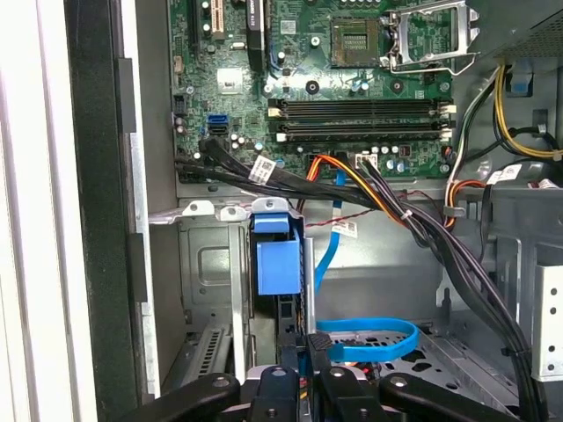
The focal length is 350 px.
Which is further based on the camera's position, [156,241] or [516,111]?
[516,111]

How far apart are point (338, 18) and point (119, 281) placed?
0.277 m

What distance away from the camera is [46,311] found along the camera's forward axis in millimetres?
150

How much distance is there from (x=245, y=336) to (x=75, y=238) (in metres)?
0.093

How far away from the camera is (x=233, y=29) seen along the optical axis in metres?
0.295

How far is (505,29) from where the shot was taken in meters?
0.251

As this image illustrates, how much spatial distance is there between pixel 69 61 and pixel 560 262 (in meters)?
0.275

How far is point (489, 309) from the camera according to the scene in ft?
0.696

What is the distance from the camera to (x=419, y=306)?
343mm

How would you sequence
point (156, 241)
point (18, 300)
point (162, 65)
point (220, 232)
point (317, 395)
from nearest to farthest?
1. point (317, 395)
2. point (18, 300)
3. point (156, 241)
4. point (162, 65)
5. point (220, 232)

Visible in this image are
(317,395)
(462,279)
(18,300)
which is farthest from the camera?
(462,279)

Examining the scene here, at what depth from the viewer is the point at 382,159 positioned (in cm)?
31.1

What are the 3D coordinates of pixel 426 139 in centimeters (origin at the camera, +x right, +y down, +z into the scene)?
(13.0, -6.8, 30.9)

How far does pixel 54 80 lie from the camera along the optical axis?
143mm

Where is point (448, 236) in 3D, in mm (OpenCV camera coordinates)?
(122, 14, 251)

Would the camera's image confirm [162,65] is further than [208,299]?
No

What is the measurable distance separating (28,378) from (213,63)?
0.255 m

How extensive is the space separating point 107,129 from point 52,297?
0.251 ft

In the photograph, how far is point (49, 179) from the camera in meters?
0.146

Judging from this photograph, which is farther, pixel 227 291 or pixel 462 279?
pixel 227 291

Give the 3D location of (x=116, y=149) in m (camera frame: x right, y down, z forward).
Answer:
(-0.069, -0.028, 0.147)

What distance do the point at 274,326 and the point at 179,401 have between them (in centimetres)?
8.8

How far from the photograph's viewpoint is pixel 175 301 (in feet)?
0.949
